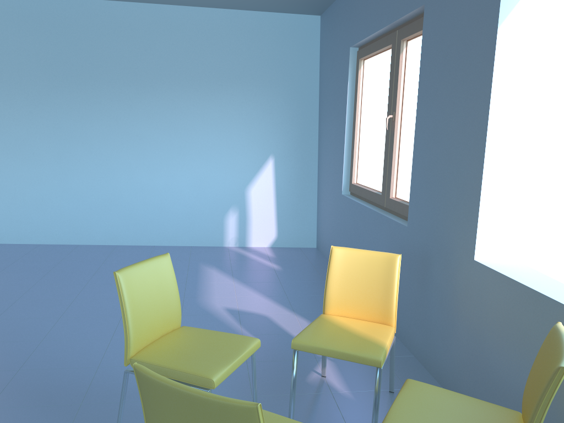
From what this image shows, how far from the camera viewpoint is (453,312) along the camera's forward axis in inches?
93.2

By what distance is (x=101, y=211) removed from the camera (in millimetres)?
5094

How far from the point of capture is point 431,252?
2.61 metres

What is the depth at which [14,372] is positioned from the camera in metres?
2.48

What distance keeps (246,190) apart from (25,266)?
2.22 m

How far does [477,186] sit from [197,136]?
3.52 m

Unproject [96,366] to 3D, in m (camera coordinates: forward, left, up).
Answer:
(2.56, 0.97, -0.81)

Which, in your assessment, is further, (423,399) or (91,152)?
(91,152)

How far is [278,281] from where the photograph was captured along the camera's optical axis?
4.13m

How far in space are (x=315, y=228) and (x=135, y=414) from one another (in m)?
3.44

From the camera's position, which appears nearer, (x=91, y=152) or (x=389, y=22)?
(x=389, y=22)

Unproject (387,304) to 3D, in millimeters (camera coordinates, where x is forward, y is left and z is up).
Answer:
(2284, -493, -434)

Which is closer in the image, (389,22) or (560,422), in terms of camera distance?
(560,422)

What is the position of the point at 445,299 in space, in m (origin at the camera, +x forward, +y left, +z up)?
(2.45, -0.82, -0.44)

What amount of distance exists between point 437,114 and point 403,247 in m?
0.84

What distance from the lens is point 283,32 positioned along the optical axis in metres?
5.24

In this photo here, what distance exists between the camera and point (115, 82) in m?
5.00

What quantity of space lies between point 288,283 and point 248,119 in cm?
200

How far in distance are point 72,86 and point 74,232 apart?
1487mm

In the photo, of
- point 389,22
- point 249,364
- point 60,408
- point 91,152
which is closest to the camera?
point 60,408

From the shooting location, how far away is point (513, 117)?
6.90 ft

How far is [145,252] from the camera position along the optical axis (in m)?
4.91

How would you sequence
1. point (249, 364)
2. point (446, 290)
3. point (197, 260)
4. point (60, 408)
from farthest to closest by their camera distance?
point (197, 260)
point (249, 364)
point (446, 290)
point (60, 408)
